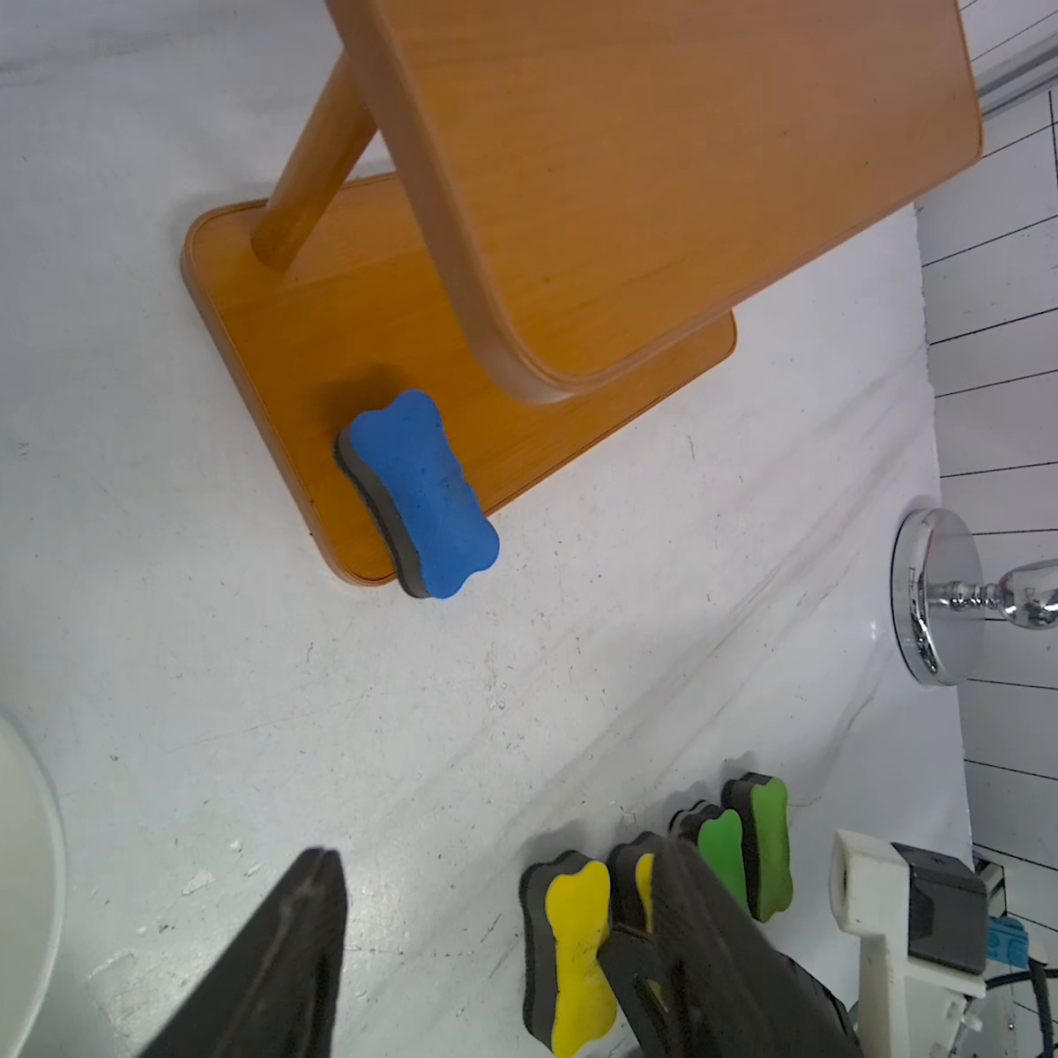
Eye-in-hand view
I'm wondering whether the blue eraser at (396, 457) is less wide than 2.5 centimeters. no
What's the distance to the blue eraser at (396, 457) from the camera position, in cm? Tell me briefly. The estimated depth of the blue eraser at (396, 457) from the camera is 21.4 centimeters.
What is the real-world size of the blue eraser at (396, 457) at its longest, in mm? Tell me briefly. The estimated length of the blue eraser at (396, 457) is 68 millimeters.
